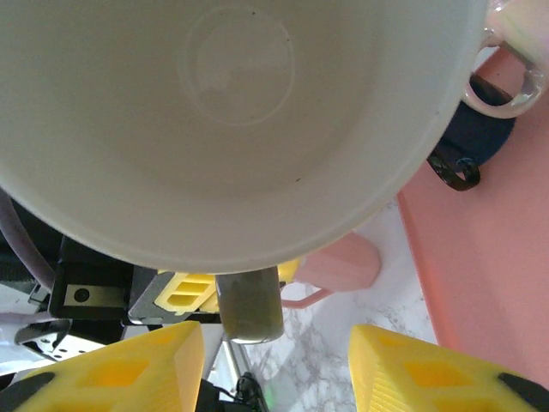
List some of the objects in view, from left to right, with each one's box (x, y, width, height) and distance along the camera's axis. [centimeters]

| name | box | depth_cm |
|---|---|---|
| pink mug | [282, 233, 100, 75] | 38.0 |
| pink tray | [399, 52, 150, 334] | 28.7 |
| dark blue mug | [427, 74, 89, 117] | 29.9 |
| pink mug | [463, 0, 86, 118] | 21.8 |

